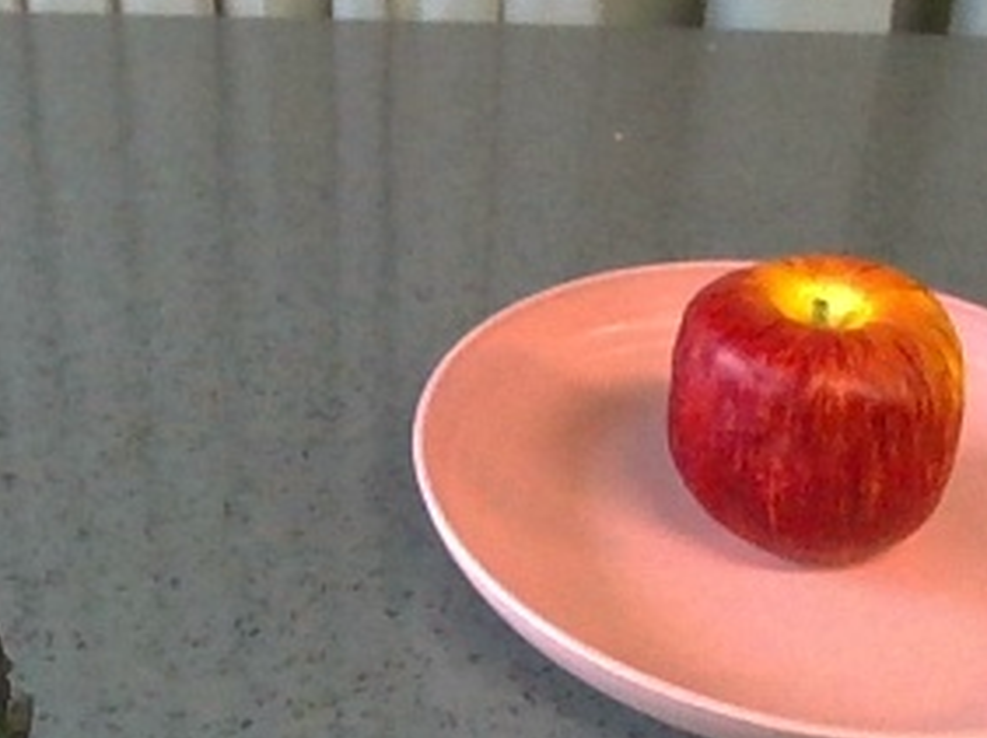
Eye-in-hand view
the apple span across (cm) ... 6.4
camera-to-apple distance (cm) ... 30.5
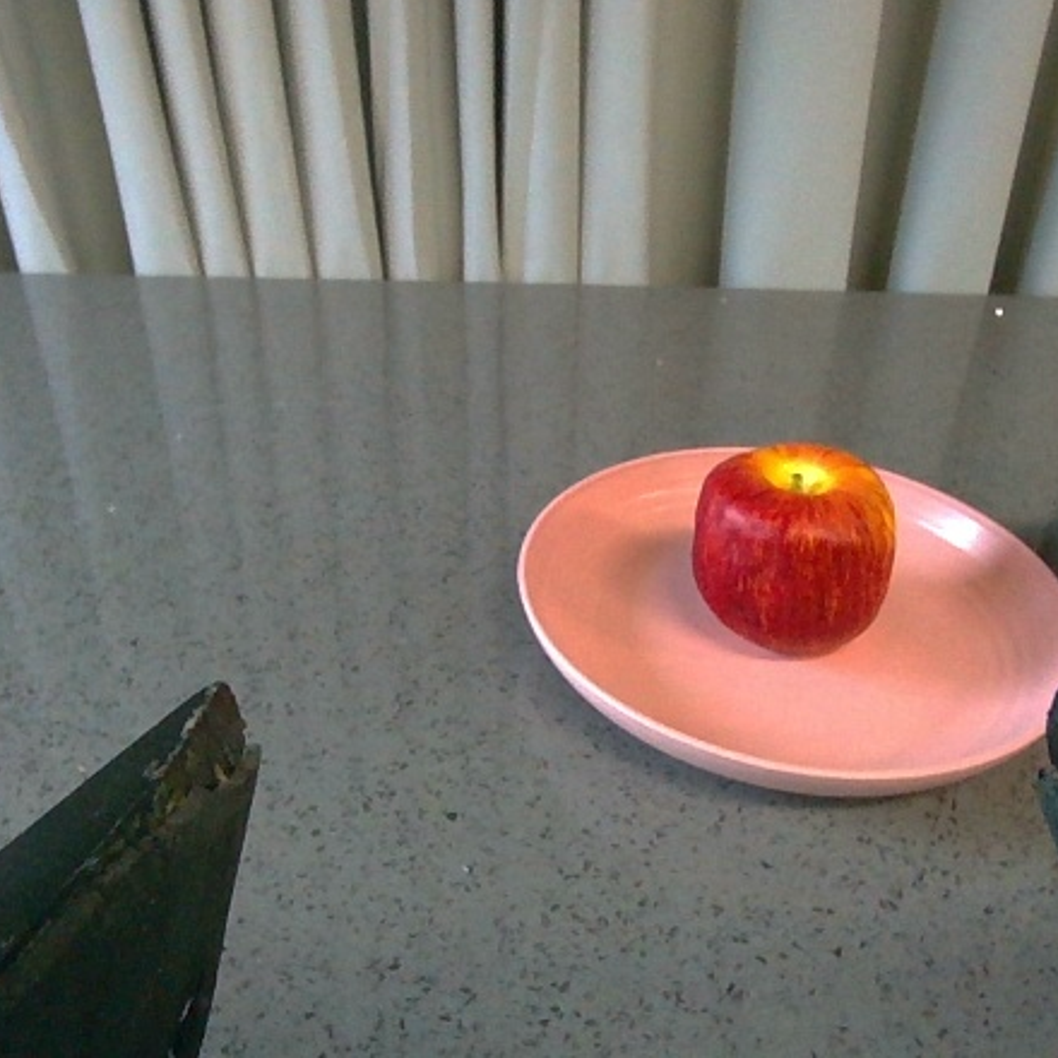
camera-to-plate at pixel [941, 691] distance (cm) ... 32.4
